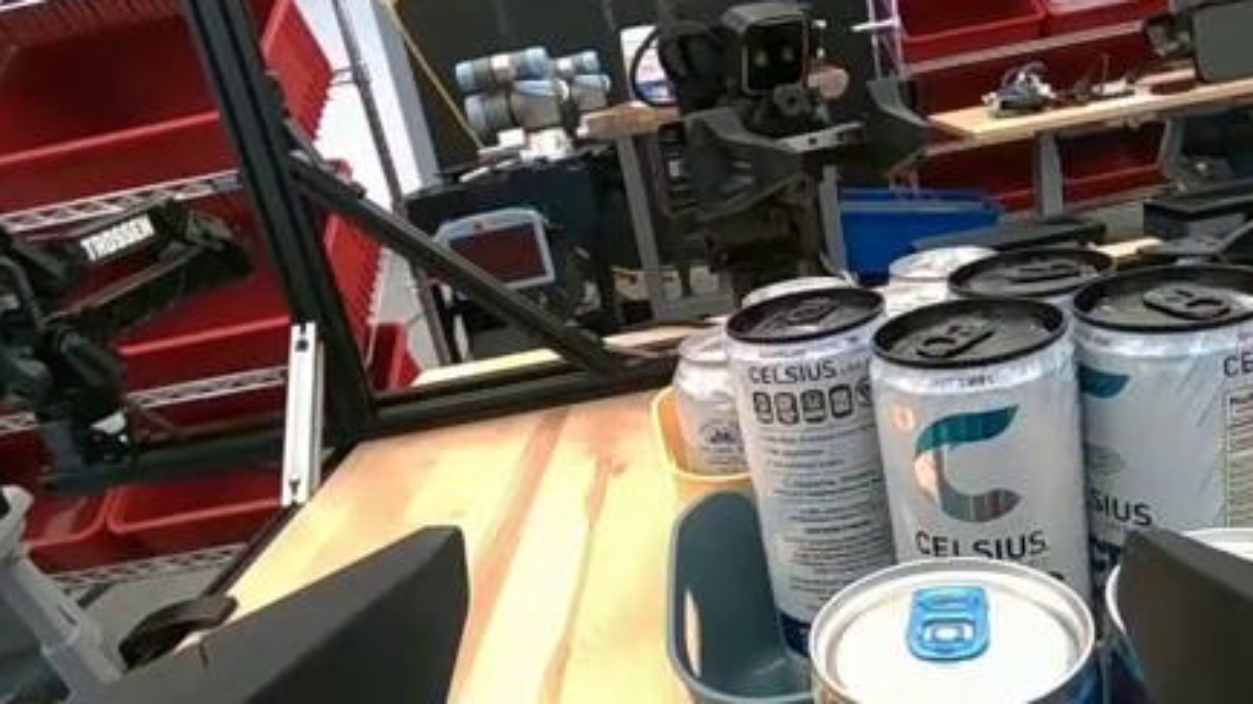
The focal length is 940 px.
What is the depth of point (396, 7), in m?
3.360
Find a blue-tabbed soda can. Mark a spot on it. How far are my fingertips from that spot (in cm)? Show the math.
Where the fingertips would meet: pixel (798, 558), depth ≈ 10.9 cm
Blue-tabbed soda can: pixel (951, 647), depth ≈ 17.4 cm
Ahead = object depth - fingertip depth = 17.4 - 10.9 = 6.5 cm
Right of the fingertips ≈ 3.5 cm
Down from the fingertips ≈ 2.8 cm
Distance = √(ahead² + right² + down²) = √(6.5² + 3.5² + 2.8²) = 7.9 cm
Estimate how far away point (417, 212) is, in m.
2.639
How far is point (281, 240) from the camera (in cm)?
72.4
